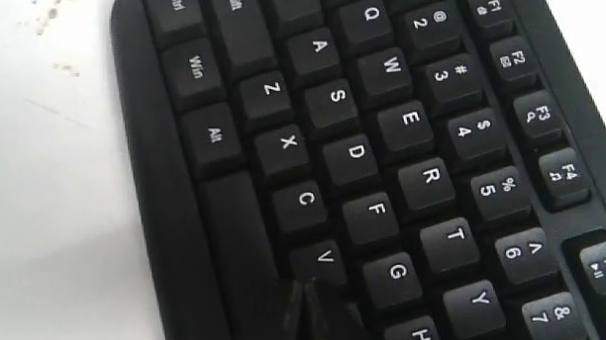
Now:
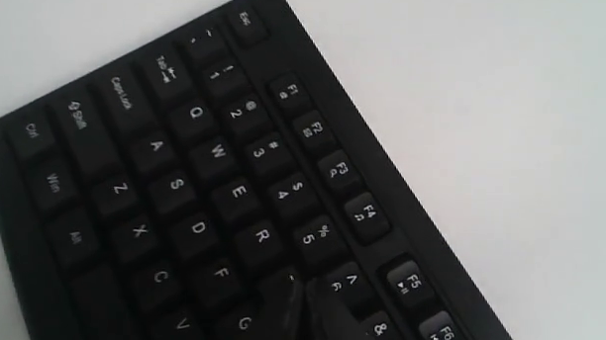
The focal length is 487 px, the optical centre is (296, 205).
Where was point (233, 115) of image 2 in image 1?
[416, 24]
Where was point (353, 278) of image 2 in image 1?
[537, 247]
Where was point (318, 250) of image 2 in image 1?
[497, 206]
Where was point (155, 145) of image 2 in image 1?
[318, 45]
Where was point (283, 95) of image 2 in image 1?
[482, 11]
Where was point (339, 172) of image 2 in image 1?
[538, 117]
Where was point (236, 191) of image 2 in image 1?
[406, 117]
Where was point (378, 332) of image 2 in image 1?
[558, 316]
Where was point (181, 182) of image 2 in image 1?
[343, 94]
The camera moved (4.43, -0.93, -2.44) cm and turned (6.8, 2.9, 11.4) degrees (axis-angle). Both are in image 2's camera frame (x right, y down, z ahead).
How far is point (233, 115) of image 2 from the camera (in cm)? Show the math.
In image 1: (416, 24)
Lens distortion: small
With the camera's turn undone = (416, 24) rotated by (-6.8, -2.9, -11.4) degrees = (356, 72)
Shift in x = 356 - 233 = 123 px
Pixels from centre = 356 - 296 = 60 px
Depth = (focal length * move right - pixels from centre * move ahead) / shift = (487 * 4.43 - 60 * (-2.44)) / 123 = (2157.41 - (-146.4)) / 123 = 2303.81 / 123 = 18.7 cm
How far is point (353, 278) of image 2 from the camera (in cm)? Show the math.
In image 1: (537, 247)
Lens distortion: small
With the camera's turn undone = (537, 247) rotated by (-6.8, -2.9, -11.4) degrees = (519, 258)
Shift in x = 519 - 353 = 166 px
Pixels from centre = 519 - 296 = 223 px
Depth = (focal length * move right - pixels from centre * move ahead) / shift = (487 * 4.43 - 223 * (-2.44)) / 166 = (2157.41 - (-544.12)) / 166 = 2701.53 / 166 = 16.3 cm
